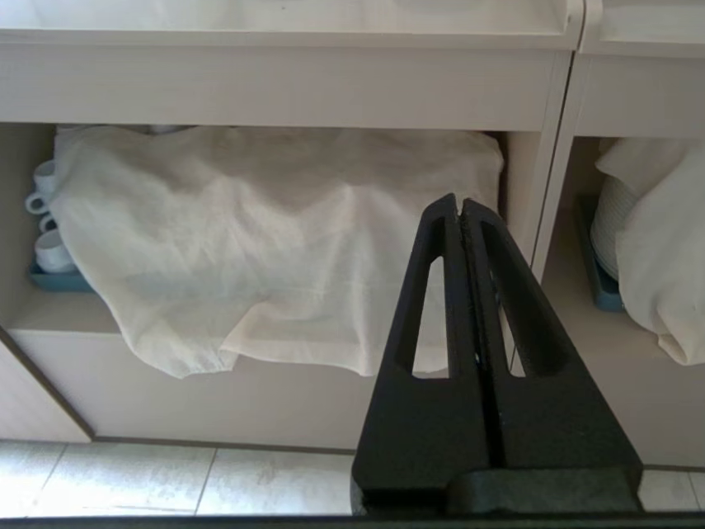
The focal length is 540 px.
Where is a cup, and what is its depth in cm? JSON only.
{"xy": [54, 262], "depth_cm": 88.7}
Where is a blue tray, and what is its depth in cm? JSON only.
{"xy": [604, 284], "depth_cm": 88.0}
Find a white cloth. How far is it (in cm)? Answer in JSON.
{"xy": [237, 229], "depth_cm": 80.5}
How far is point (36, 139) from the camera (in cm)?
91.1
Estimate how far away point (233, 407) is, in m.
0.987
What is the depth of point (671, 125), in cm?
53.9
